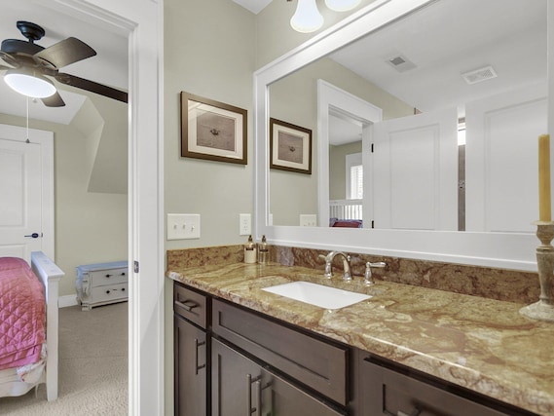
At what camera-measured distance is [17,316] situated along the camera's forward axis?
75.3 inches

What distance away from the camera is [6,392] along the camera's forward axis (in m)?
1.94

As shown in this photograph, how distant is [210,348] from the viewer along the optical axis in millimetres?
1234

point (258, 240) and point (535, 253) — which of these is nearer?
point (535, 253)

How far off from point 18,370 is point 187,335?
53.9 inches

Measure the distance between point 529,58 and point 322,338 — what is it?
1.02m

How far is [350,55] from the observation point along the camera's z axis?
1.37m

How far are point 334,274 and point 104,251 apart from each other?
13.0 ft

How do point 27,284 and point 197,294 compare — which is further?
point 27,284

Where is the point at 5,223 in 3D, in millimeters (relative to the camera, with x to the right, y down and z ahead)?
(-3235, 186, 3737)

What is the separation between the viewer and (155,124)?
1478 millimetres

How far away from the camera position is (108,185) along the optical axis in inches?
166

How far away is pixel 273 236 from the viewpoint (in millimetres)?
1757

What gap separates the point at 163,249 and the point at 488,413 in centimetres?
134

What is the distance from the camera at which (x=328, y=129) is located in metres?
1.53

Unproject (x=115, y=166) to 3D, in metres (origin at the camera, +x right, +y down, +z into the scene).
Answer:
(-2.05, -0.53, 3.94)

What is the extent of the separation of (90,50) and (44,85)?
2.24 ft

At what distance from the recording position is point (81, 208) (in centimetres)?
417

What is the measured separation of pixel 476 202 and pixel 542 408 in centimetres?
69

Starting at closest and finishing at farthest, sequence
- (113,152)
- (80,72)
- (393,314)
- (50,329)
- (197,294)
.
(393,314) → (197,294) → (50,329) → (80,72) → (113,152)

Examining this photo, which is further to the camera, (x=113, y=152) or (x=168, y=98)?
(x=113, y=152)

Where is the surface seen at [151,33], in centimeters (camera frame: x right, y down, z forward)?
(-60, -83, 147)

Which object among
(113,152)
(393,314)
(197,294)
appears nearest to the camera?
(393,314)
